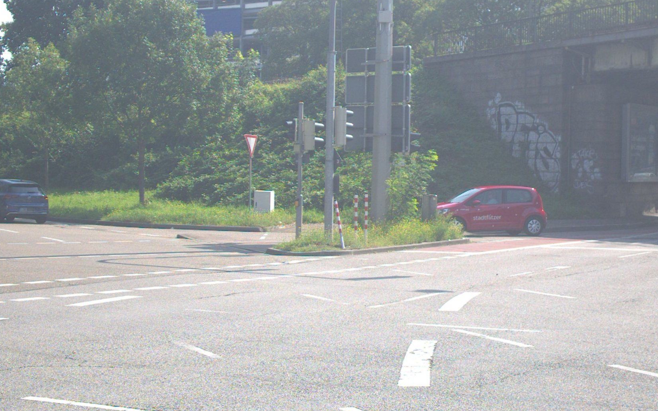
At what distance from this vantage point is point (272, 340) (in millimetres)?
13893

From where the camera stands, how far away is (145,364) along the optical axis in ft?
39.3

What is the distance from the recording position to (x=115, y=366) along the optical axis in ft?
39.2

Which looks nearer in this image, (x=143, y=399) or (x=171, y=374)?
(x=143, y=399)

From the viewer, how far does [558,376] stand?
37.7 feet

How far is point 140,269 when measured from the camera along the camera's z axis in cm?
2391

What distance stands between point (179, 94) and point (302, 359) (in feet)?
123

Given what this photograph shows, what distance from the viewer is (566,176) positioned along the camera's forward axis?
49341 millimetres

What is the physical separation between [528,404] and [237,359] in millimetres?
3337

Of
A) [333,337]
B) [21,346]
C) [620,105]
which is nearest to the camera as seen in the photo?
[21,346]

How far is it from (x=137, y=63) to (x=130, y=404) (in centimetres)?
4036

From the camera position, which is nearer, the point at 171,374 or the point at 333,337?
the point at 171,374

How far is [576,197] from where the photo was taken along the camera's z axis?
4901cm

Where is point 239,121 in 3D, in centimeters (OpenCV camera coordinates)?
(-340, -315, 5131)

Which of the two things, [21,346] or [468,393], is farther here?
[21,346]

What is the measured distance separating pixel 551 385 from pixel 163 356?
12.1ft

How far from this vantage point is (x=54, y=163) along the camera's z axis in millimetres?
75228

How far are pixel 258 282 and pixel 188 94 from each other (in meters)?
29.5

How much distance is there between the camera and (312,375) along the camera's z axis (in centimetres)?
1140

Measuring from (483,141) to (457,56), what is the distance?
18.7 ft

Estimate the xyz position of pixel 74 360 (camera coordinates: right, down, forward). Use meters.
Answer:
(-2.32, 1.41, 12.45)

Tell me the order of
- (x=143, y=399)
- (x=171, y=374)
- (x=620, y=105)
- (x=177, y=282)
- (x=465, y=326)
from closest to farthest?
(x=143, y=399) < (x=171, y=374) < (x=465, y=326) < (x=177, y=282) < (x=620, y=105)

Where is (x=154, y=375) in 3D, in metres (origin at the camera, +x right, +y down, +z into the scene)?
(-1.45, 1.41, 11.33)
